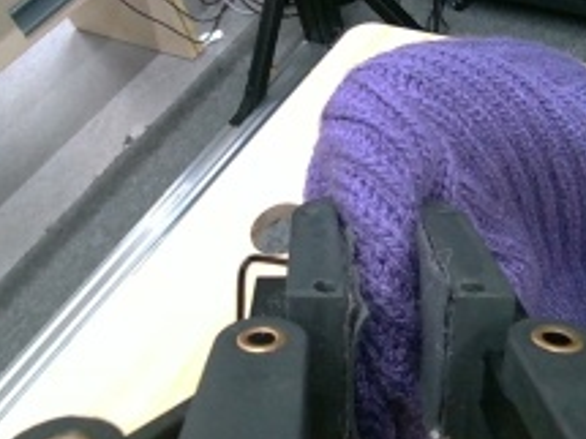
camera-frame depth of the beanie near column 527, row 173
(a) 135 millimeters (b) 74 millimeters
a
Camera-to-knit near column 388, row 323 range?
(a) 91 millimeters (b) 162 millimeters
a
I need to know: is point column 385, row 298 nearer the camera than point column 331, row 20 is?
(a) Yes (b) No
a
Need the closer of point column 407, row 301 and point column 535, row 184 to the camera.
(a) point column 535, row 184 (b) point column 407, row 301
b
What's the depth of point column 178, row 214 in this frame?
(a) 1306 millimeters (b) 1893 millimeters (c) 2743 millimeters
a
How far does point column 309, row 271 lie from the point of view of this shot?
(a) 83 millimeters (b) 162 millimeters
a
